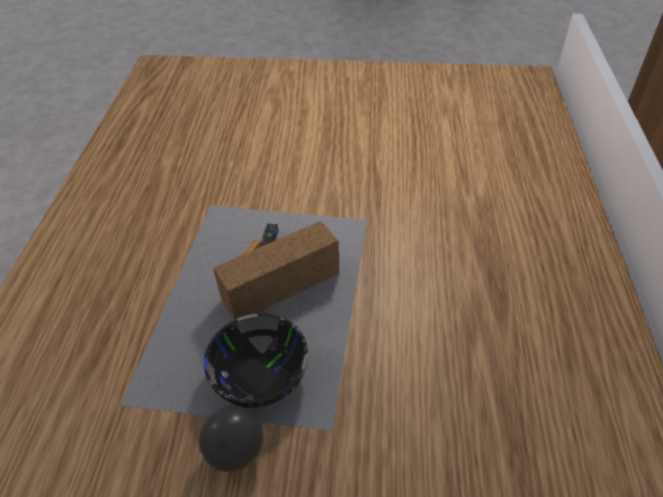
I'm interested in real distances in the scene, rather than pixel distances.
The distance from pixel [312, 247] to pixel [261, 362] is 16 centimetres.
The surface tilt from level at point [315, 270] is 90°.
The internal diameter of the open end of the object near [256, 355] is 11 centimetres.
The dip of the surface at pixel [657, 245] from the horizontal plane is 90°.
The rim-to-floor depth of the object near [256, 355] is 4 centimetres.
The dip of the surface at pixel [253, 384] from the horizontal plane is 0°.
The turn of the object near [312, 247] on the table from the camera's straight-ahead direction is 61°.
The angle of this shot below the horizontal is 47°.
